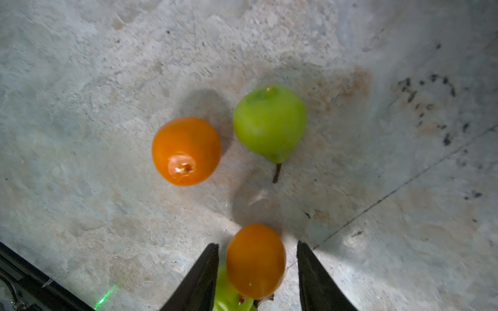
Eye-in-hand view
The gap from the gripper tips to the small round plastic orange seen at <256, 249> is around 14 mm.
